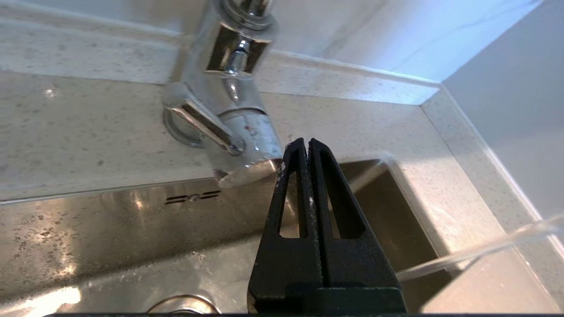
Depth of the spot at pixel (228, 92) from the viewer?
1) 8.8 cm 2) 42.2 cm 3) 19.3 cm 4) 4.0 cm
3
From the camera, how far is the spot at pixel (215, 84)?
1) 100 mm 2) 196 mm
2
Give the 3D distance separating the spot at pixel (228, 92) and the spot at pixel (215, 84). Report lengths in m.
0.011 m
